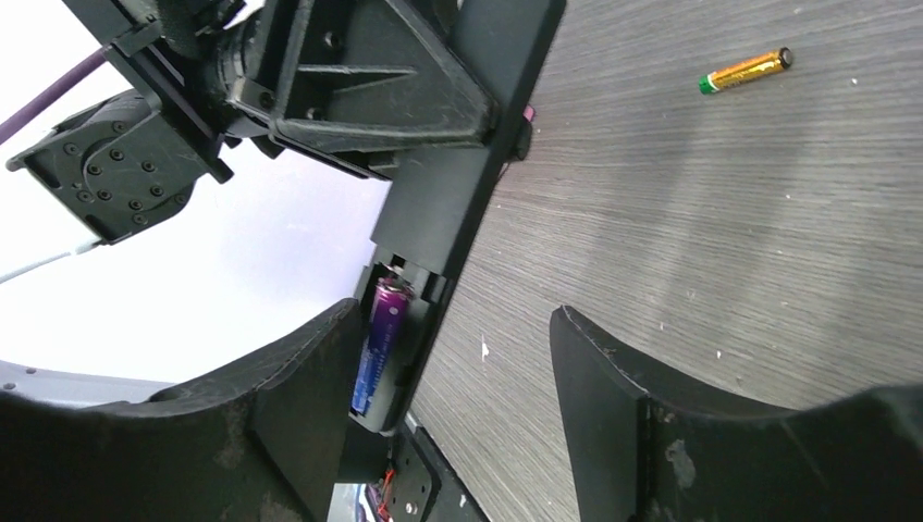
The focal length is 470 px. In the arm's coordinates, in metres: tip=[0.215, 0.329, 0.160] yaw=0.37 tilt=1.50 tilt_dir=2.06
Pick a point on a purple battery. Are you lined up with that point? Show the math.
Purple battery: pixel (392, 288)
Spot straight below the gripper: (454, 315)
Offset right in the picture ≈ -0.003 m
Offset up in the picture ≈ 0.006 m
Picture right, in the arm's axes = (cos(yaw), sin(yaw)) = (cos(0.37), sin(0.37)) = (0.932, 0.362)
Picture up, in the arm's axes = (-sin(yaw), cos(yaw)) = (-0.362, 0.932)
Move = offset right * picture right + offset up * picture up = -0.003 * (0.932, 0.362) + 0.006 * (-0.362, 0.932) = (-0.005, 0.005) m
New position = tip + move = (0.215, 0.329) + (-0.005, 0.005) = (0.210, 0.334) m
Distance to move = sqrt((-0.005)^2 + 0.005^2) = 0.007 m
Lined up (within 0.02 m)? 0.007 < 0.02, so yes
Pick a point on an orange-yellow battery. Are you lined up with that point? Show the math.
Orange-yellow battery: pixel (774, 62)
Spot straight below the gripper: (454, 315)
Offset right in the picture ≈ 0.077 m
Offset up in the picture ≈ 0.135 m
Picture right, in the arm's axes = (cos(yaw), sin(yaw)) = (cos(0.37), sin(0.37)) = (0.932, 0.362)
Picture up, in the arm's axes = (-sin(yaw), cos(yaw)) = (-0.362, 0.932)
Move = offset right * picture right + offset up * picture up = 0.077 * (0.932, 0.362) + 0.135 * (-0.362, 0.932) = (0.023, 0.154) m
New position = tip + move = (0.215, 0.329) + (0.023, 0.154) = (0.238, 0.483) m
Distance to move = sqrt(0.023^2 + 0.154^2) = 0.156 m
Lined up (within 0.02 m)? 0.156 >= 0.02, so no
